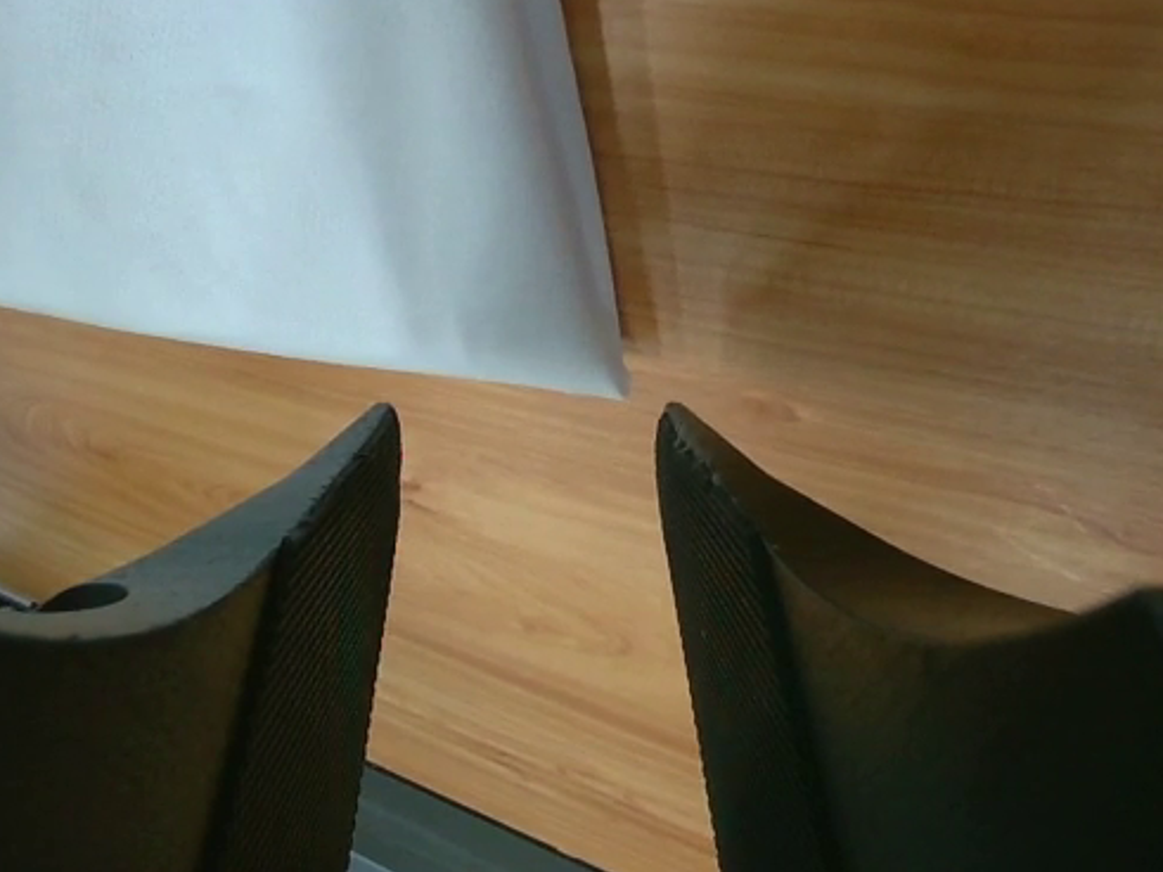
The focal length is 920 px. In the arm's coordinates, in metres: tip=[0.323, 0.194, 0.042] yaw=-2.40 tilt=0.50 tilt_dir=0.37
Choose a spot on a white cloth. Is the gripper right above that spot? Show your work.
White cloth: pixel (176, 29)
Spot straight below the gripper: (565, 379)
Offset right in the picture ≈ -0.065 m
Offset up in the picture ≈ 0.053 m
Picture right, in the arm's axes = (cos(yaw), sin(yaw)) = (cos(-2.40), sin(-2.40)) = (-0.737, -0.675)
Picture up, in the arm's axes = (-sin(yaw), cos(yaw)) = (0.675, -0.737)
Move = offset right × picture right + offset up × picture up = -0.065 × (-0.737, -0.675) + 0.053 × (0.675, -0.737) = (0.084, 0.005) m
New position = tip + move = (0.323, 0.194) + (0.084, 0.005) = (0.407, 0.199) m
Length of the move = √(0.084² + 0.005²) = 0.084 m
Lined up (within 0.02 m)? 0.084 ≥ 0.02, so no
